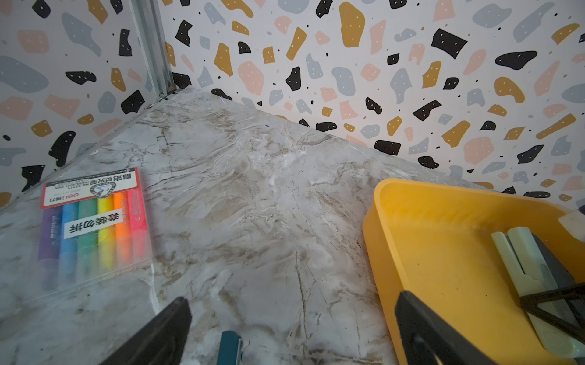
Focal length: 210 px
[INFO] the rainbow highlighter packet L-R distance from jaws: 21.1 cm left.
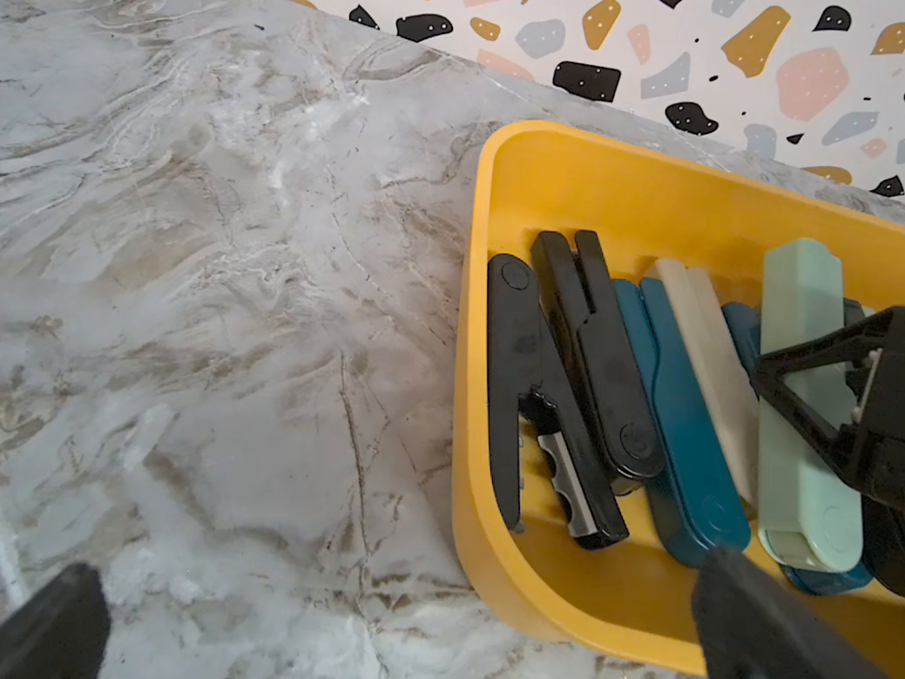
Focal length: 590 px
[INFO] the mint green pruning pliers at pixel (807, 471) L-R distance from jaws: 17.6 cm right.
